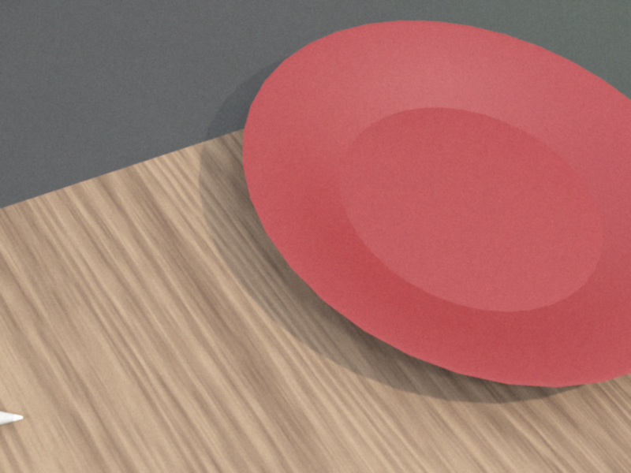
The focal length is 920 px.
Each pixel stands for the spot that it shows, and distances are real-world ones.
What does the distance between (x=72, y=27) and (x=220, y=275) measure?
0.567ft

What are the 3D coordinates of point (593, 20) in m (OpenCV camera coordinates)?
(0.172, -0.134, 0.567)

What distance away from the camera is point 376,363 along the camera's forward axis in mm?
373

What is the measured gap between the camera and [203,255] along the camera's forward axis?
393mm

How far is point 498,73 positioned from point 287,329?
0.202 meters

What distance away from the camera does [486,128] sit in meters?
0.475

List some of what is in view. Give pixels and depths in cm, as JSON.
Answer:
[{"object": "plate", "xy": [453, 197], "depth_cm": 43.8}]

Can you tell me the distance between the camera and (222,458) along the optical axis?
334 mm

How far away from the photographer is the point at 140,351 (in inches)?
14.03

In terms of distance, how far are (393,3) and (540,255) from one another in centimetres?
19.5

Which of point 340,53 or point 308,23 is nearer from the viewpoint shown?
point 340,53

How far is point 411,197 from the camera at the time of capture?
43.2 centimetres

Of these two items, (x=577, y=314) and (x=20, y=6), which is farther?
(x=20, y=6)

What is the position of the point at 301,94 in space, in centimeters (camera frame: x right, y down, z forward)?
(-0.7, -6.9, 44.6)

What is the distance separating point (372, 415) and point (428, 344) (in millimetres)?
35

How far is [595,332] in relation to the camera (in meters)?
0.389

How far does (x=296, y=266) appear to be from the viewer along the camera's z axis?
0.369 metres

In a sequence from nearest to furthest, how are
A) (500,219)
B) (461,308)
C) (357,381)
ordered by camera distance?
(357,381) < (461,308) < (500,219)
